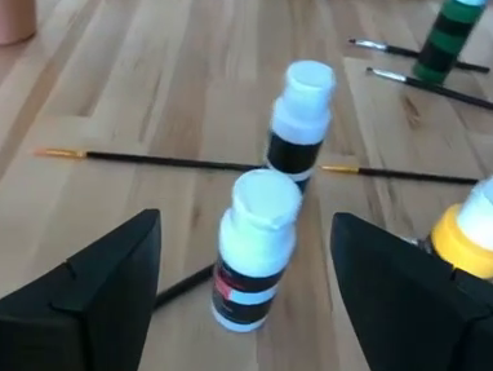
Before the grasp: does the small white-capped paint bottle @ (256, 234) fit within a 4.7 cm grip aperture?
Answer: Yep.
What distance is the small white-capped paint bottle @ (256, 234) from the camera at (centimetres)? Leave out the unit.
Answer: 16.5
